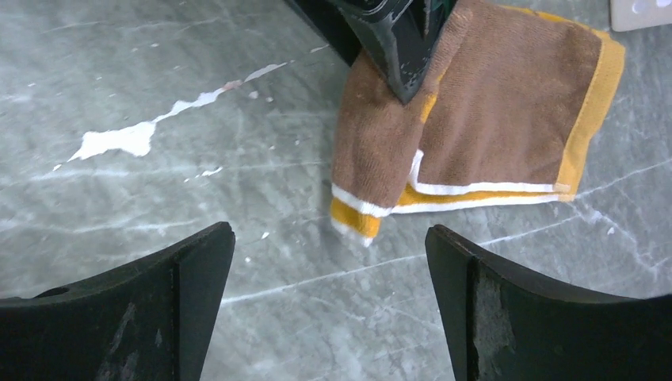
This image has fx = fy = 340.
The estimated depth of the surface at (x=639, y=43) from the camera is 296 millimetres.
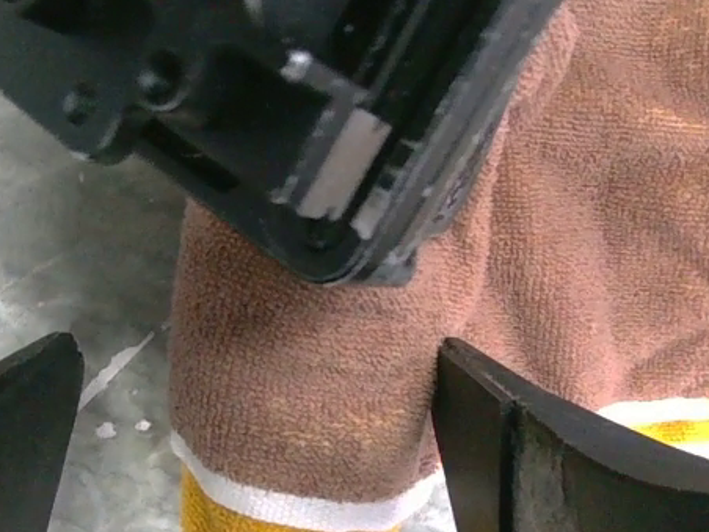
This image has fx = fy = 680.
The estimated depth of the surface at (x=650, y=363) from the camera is 179 millimetres.
